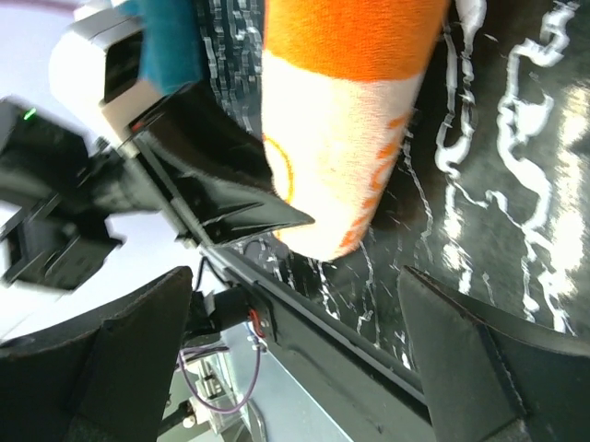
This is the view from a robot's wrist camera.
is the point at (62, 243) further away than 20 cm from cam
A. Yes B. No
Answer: A. Yes
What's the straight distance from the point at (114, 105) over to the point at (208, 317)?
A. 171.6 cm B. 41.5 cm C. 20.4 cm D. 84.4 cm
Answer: B. 41.5 cm
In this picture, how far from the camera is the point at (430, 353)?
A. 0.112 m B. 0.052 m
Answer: A. 0.112 m
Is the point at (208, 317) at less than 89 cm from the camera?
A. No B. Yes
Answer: B. Yes
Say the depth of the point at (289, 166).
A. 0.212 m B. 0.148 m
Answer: A. 0.212 m
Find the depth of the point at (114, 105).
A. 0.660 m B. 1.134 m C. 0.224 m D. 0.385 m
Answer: C. 0.224 m
